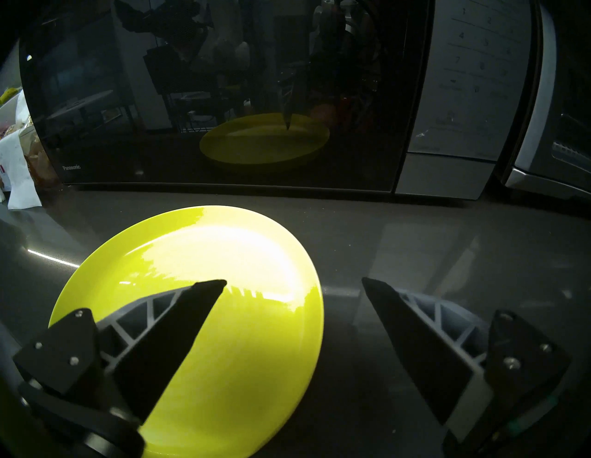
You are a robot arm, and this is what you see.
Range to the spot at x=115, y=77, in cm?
~15.7 centimetres.
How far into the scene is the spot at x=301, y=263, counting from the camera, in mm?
~149 millimetres.
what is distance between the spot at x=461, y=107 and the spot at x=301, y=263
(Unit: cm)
~16.4 centimetres.
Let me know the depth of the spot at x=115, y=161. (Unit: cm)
~22.1 centimetres.
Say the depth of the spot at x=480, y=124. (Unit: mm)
~149 millimetres.
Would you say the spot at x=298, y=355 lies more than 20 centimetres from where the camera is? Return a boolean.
False
